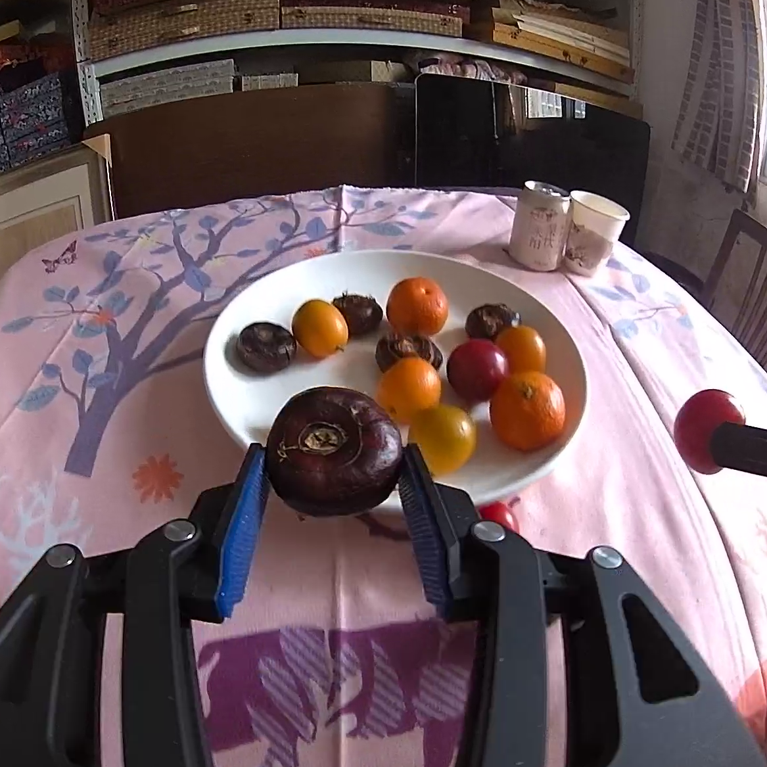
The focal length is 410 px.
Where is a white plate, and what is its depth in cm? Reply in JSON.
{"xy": [244, 399], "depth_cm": 24.8}
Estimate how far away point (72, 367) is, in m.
0.287
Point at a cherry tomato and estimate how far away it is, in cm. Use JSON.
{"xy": [503, 509], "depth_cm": 17.6}
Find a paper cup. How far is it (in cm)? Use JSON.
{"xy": [599, 221], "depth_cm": 34.4}
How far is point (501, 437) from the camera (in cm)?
21.3
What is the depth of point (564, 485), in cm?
20.8
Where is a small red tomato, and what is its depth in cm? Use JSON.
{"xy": [478, 366], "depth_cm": 23.2}
